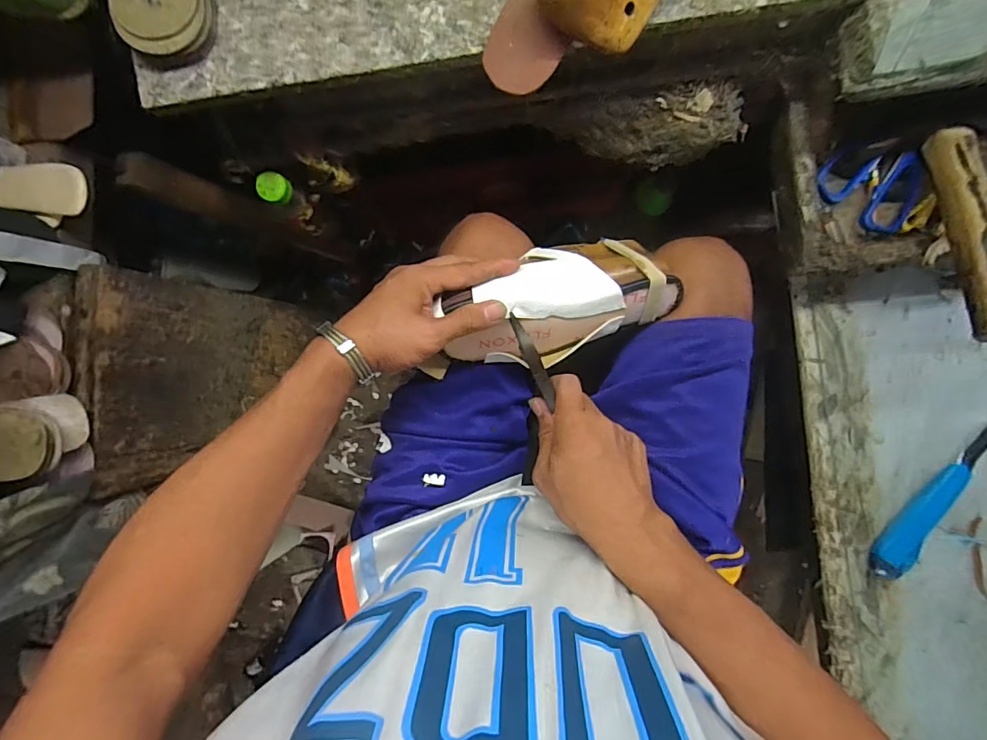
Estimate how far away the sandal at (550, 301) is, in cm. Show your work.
Edge pixels: (420, 369), (659, 265)
Actual size ≈ 24.8 cm
Size in pixels = √((659 - 420)² + (369 - 265)²) = 261 px
Focal length ≈ 470 px
Depth = focal length × actual size / size in pixels = 470 × 24.8 / 261 = 44.7 cm
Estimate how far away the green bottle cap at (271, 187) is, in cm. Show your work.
Edge pixels: (254, 188), (293, 188)
Actual size ≈ 3.9 cm
Size in pixels = 293 - 254 = 39 px
Depth = focal length × actual size / size in pixels = 470 × 3.9 / 39 = 47.0 cm
